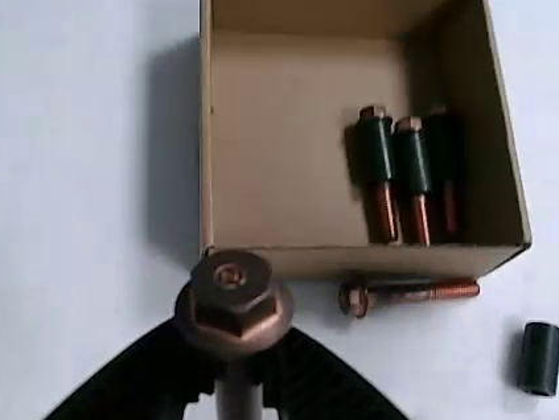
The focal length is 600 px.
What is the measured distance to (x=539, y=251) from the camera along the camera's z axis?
341mm

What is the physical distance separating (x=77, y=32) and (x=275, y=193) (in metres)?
0.157

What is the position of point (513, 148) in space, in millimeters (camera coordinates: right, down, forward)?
(117, -31, 307)

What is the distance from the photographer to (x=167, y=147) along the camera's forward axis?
34.0 cm

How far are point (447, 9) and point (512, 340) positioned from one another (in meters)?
0.196

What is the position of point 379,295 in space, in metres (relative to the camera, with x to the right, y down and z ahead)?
(0.052, 0.045, 0.311)

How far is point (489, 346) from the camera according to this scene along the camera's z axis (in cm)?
31.2

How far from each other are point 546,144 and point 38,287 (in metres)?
0.304

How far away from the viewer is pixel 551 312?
326 millimetres

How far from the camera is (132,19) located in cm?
37.2

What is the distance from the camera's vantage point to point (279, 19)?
1.202 feet

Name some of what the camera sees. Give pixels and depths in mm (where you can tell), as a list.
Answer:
- cardboard box (368, 259): 295 mm
- copper bolt (238, 388)

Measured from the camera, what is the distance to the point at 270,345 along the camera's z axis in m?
0.119

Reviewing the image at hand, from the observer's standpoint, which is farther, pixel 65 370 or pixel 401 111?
pixel 401 111

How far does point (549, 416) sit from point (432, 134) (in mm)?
162

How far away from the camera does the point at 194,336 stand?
117 mm
